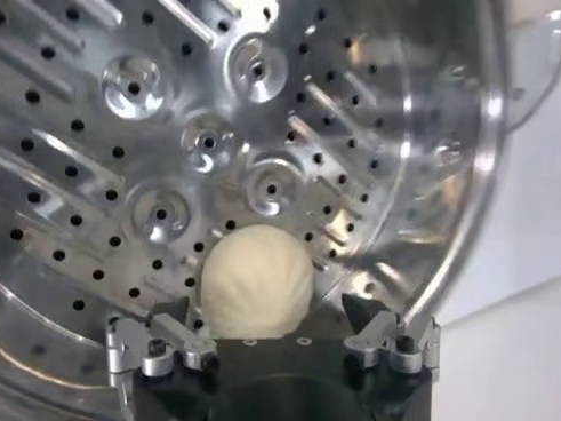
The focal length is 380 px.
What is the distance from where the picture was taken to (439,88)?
237 millimetres

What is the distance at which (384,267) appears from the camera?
25.8 cm

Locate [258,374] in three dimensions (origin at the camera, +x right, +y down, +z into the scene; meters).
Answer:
(-0.008, 0.061, 0.139)

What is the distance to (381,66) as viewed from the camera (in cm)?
25.5

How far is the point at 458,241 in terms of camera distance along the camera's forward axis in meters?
0.228

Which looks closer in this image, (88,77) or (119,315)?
(88,77)

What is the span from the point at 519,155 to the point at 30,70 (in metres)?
0.573

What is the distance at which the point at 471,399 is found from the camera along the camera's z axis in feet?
1.477

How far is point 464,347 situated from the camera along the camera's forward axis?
52.4 cm

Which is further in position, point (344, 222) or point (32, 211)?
point (344, 222)

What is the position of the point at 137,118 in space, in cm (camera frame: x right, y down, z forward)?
(-8.0, -5.2, 20.6)

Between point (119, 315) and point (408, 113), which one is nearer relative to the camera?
point (119, 315)

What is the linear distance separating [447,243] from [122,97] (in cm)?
20.5

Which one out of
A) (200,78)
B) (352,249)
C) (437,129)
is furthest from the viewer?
(352,249)

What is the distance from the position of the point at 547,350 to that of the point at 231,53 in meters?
0.538

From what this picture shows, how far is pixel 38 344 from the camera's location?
0.636 feet

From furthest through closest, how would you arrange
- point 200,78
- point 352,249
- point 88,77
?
point 352,249, point 200,78, point 88,77

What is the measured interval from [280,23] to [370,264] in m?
0.166

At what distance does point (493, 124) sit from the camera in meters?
0.211

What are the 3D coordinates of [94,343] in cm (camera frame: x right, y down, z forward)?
(-11.9, 8.5, 23.0)

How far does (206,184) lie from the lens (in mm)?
228

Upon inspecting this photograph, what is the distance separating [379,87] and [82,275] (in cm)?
22.4

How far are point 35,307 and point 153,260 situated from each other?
7.0 cm
